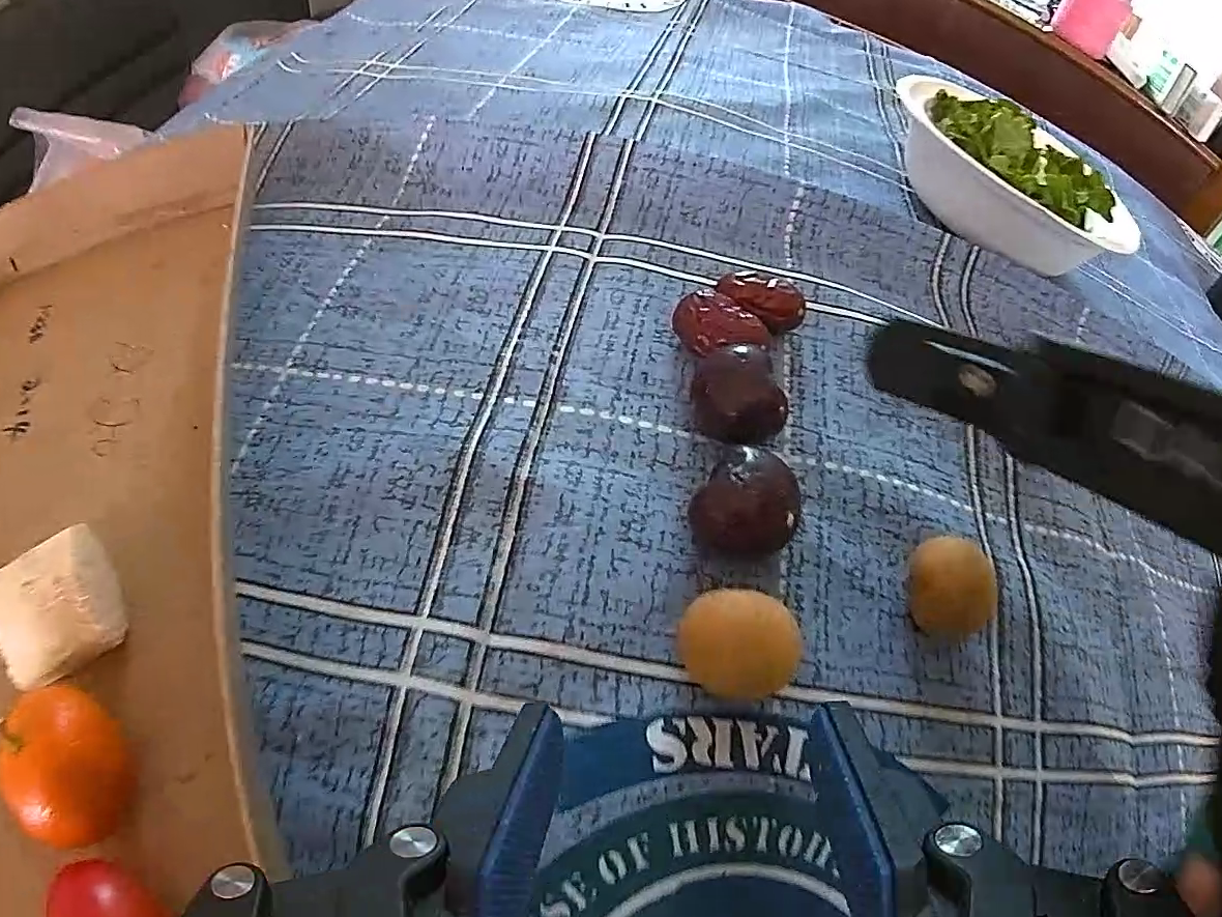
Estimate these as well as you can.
required jaw opening for the tan round fruit at <735, 638>	2.8 cm
direct distance the wrinkled red date at <706, 320>–the tan round fruit at <735, 638>	10.0 cm
